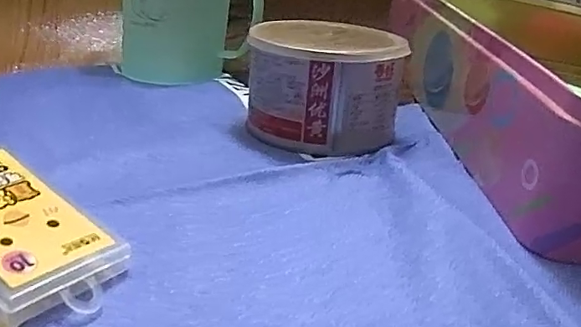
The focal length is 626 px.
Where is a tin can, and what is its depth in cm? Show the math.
Pixel: (324, 89)
Edges: (247, 84), (397, 94)
Size in the image = √((397 − 247)² + (94 − 84)²) = 150 px
Actual size ≈ 7.6 cm
Distance = focal length × actual size / size in the image = 626 × 7.6 / 150 = 31.7 cm
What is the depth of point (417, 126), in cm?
35.7
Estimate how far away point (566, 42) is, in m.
0.516
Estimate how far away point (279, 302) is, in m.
0.202
